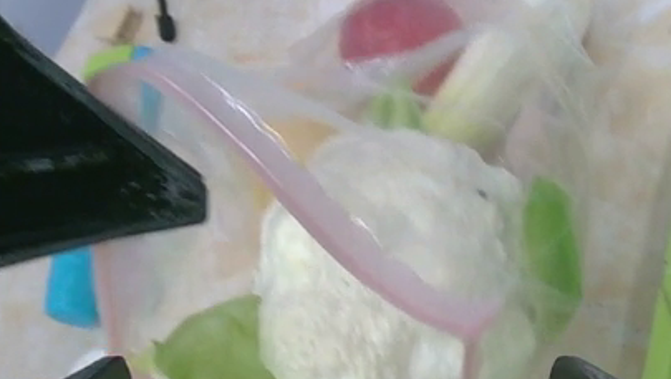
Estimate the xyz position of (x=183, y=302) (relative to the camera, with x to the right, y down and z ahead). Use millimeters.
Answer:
(-51, 38, 242)

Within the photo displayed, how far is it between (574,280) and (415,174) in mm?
139

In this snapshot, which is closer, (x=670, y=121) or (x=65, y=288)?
(x=670, y=121)

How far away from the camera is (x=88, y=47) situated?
68.0 cm

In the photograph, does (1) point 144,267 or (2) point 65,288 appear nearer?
(1) point 144,267

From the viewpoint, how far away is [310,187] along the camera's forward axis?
20.6 centimetres

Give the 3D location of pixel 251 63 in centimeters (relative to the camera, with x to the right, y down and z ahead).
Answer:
(-6.3, -9.4, 55.7)

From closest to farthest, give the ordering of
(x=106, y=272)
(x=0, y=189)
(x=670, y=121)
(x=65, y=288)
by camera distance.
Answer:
(x=0, y=189) < (x=106, y=272) < (x=670, y=121) < (x=65, y=288)

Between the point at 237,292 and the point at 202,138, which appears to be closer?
the point at 202,138

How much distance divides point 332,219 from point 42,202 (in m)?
0.077

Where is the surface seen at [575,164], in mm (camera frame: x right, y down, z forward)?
(127, -13, 377)

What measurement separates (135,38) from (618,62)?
1.361 ft

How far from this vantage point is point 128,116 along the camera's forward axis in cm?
21.1

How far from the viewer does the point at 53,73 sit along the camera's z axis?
7.22 inches

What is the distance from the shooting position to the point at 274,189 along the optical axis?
0.201 m

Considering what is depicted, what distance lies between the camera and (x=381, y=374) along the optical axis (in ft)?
0.713

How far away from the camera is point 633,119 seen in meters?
0.377

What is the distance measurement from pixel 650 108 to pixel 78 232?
0.300m

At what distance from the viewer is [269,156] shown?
203 millimetres

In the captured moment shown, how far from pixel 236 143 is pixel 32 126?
52mm

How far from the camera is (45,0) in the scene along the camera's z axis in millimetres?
753

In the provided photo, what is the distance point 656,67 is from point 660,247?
10.5cm

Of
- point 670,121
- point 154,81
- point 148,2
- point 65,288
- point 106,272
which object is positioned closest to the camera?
point 154,81
